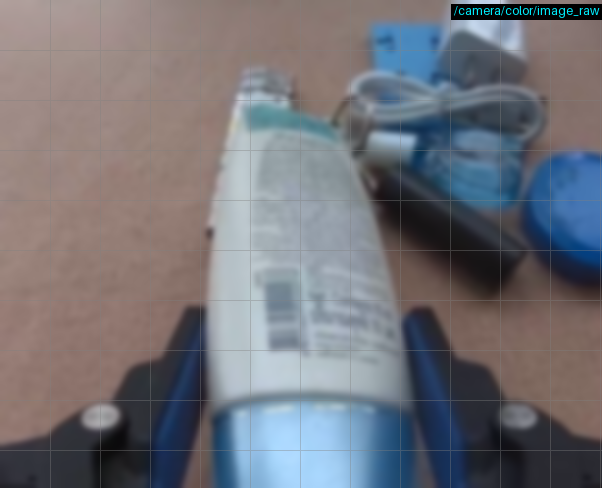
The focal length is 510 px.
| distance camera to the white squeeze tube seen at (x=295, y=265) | 0.108 m |
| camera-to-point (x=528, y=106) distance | 0.163 m |
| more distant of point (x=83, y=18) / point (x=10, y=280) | point (x=83, y=18) |
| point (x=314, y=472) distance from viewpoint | 0.081 m |
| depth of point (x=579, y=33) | 0.216 m |
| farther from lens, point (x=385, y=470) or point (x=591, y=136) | point (x=591, y=136) |
